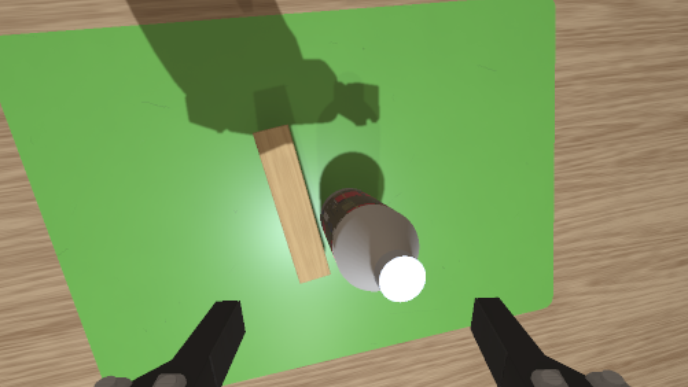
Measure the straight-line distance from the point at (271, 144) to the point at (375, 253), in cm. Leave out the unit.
14.8
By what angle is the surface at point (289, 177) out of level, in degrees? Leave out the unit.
0
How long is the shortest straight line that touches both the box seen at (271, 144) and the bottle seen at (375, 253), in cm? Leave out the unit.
0.5
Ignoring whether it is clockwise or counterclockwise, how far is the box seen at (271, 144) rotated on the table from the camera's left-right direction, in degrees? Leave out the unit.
76
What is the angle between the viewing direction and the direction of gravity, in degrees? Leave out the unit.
12
